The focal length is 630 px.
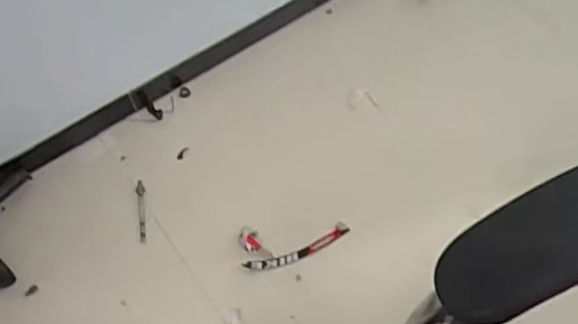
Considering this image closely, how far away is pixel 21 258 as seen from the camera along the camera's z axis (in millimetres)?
1001

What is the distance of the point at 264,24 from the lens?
113.4 centimetres

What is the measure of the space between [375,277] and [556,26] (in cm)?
83.3

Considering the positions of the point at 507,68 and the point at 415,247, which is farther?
the point at 507,68

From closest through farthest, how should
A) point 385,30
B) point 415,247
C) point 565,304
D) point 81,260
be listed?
point 565,304 < point 415,247 < point 81,260 < point 385,30

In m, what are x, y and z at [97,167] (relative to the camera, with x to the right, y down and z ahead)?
(-0.330, 0.010, 1.082)

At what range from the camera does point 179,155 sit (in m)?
1.077

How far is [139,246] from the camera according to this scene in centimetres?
99.4

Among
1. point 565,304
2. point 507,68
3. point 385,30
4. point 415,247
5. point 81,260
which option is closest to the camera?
point 565,304

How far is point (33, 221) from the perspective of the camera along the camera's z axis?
3.398 feet

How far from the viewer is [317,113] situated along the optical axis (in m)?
1.158

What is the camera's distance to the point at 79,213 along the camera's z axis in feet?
3.393

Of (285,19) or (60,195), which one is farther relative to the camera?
(285,19)

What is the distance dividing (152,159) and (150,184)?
5.0 centimetres

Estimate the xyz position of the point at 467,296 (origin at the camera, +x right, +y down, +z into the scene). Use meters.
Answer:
(0.083, 0.063, 0.288)

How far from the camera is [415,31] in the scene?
1323 millimetres

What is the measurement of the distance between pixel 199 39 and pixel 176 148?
190mm

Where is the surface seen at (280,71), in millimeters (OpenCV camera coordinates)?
(-16, -159, 1110)

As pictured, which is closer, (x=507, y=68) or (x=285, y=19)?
(x=285, y=19)

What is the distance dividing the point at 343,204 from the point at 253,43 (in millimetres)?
371

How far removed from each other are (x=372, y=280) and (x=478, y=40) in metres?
0.755

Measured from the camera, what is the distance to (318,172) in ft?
4.110

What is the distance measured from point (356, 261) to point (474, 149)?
0.529 meters
